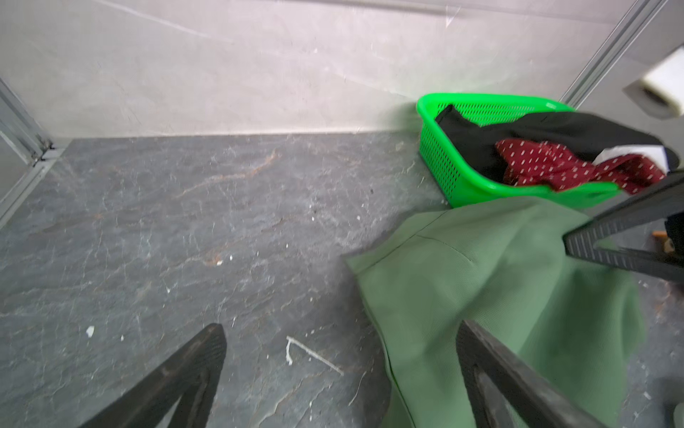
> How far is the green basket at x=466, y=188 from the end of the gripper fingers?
I estimate 33.4 centimetres.
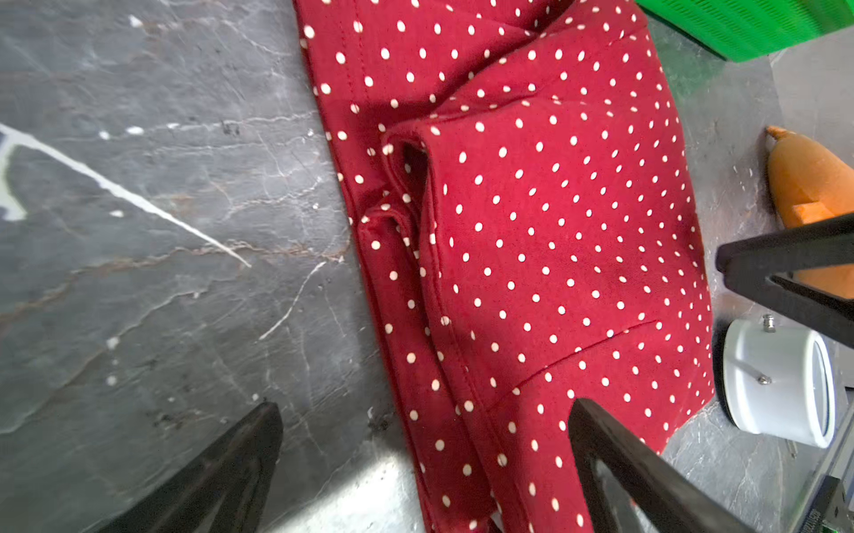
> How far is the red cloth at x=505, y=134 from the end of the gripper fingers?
I estimate 10.0 centimetres.
